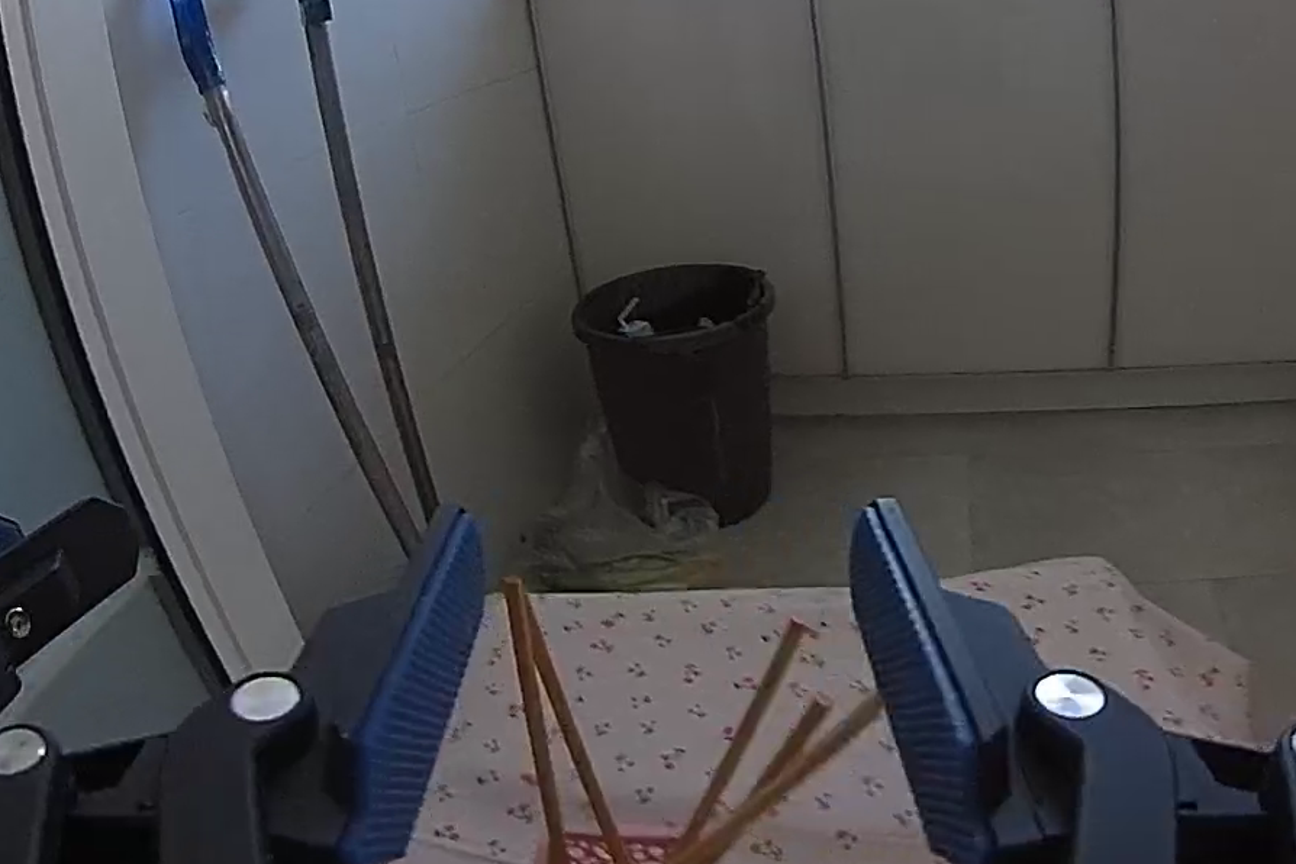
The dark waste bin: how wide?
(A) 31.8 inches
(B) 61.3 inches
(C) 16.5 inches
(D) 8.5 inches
D
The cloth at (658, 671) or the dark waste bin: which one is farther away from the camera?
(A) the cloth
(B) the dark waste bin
B
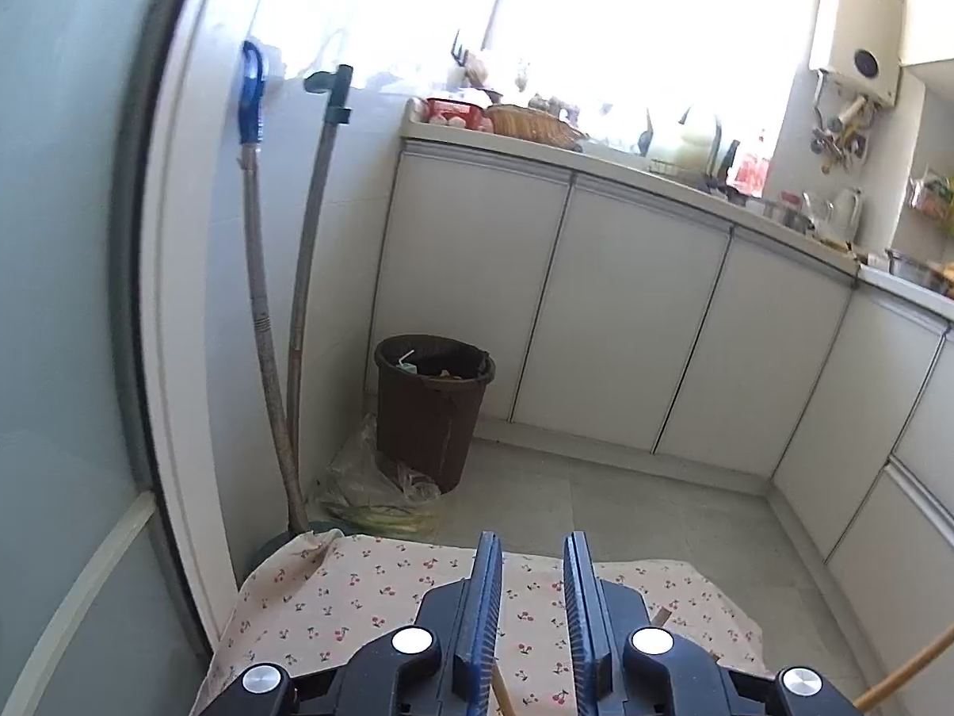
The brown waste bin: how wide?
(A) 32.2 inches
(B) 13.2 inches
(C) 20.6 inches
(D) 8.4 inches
D
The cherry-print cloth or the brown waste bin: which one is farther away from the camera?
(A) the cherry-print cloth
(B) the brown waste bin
B
